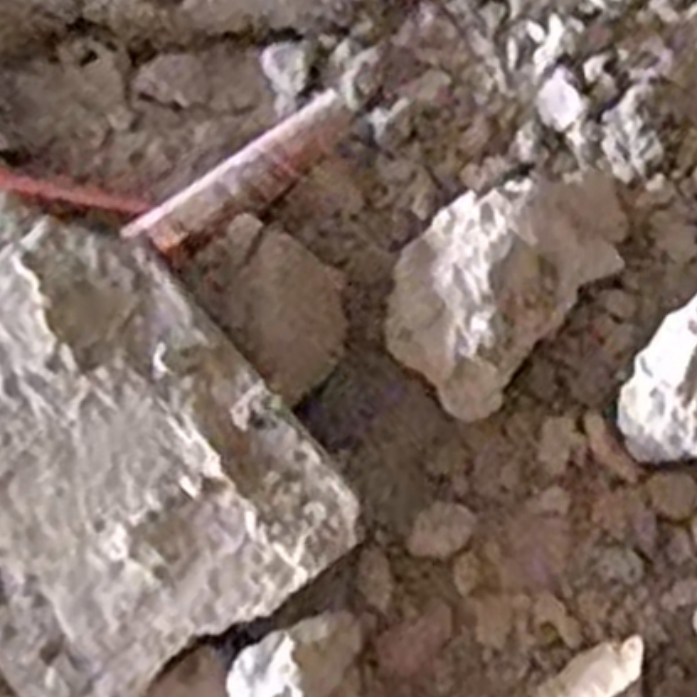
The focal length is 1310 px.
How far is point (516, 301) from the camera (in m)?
0.581
